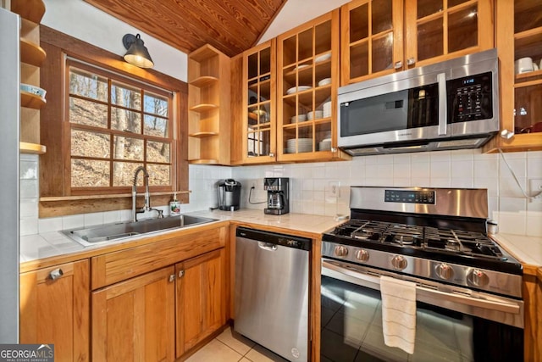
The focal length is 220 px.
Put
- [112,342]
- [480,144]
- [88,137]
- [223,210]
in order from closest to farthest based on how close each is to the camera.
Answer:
[112,342] < [480,144] < [88,137] < [223,210]

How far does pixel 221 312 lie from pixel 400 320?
1.24m

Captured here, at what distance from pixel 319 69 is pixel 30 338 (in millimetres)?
2132

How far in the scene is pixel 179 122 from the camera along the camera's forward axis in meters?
2.04

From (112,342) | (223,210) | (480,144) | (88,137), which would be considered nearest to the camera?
(112,342)

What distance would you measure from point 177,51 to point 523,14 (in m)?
2.39

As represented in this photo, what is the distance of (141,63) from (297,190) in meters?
1.67

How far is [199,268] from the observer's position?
150 centimetres

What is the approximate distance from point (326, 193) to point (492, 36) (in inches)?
52.4

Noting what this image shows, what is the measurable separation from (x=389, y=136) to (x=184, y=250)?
1469mm

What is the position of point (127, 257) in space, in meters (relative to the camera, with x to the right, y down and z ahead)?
(-0.76, 0.40, 1.14)

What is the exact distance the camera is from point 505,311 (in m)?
0.82

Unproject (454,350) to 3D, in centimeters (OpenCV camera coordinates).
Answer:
(77, 71, 91)

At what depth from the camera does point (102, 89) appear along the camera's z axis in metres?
1.62

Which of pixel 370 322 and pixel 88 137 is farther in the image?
pixel 88 137

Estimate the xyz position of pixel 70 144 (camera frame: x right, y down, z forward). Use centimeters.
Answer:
(-134, -24, 145)

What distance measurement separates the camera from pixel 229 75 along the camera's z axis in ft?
7.01

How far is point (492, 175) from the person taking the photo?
4.34 feet

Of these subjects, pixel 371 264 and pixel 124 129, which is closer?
pixel 371 264

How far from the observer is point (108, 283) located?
107cm

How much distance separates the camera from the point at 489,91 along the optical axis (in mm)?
1062

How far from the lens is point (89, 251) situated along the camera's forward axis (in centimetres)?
101
